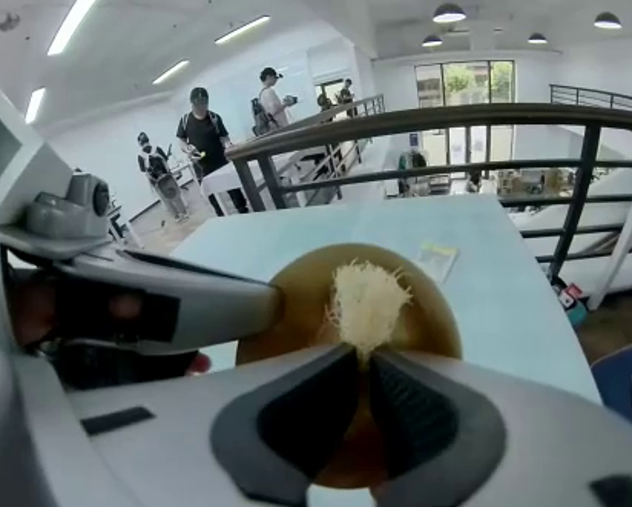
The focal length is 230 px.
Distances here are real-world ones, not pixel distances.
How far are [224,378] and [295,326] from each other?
0.183 ft

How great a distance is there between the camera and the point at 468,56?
11.890 ft

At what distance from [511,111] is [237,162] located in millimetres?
1120

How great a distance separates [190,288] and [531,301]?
0.463 metres

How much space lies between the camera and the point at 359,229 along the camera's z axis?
62.9 centimetres

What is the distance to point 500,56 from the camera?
3.284m

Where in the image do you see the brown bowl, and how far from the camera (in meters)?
(292,304), 0.131 meters

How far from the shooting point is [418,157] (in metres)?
5.555

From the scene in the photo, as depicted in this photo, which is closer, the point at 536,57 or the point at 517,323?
the point at 517,323

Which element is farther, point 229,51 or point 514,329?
point 229,51

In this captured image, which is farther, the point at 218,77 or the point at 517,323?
the point at 218,77

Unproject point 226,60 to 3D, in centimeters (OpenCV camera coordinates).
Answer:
(-206.8, -388.8, 391.5)

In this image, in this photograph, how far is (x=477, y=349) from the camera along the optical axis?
281mm

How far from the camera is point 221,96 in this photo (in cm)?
451.1

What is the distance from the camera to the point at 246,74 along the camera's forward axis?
4124mm

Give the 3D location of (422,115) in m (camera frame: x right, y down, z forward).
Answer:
(0.340, -0.461, 0.638)

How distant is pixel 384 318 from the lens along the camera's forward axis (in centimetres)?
9.6

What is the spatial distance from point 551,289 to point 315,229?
608 millimetres
